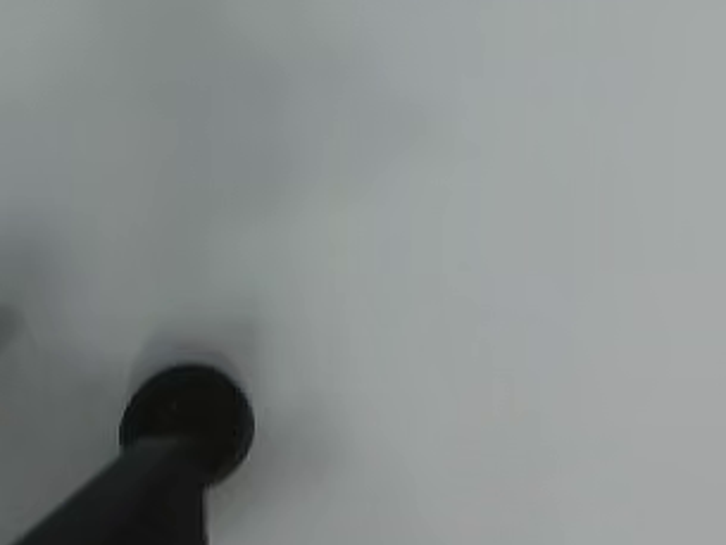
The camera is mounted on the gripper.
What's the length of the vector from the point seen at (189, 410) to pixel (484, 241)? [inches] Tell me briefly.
Just about 5.6 in.

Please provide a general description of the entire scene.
A plain, pale grey or white surface fills most of the view, with soft shadows on the left. At the lower left is a black form with a rounded end and a dark shaft-like part extending to the bottom edge, which may belong to the gripper. A small dark blur also appears at the left edge.

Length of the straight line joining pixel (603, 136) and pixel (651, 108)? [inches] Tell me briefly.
Looks like 1.0 in.

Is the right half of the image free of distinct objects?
Yes, it is.

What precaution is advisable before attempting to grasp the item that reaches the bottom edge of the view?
Confirm that it is not part of the gripper.

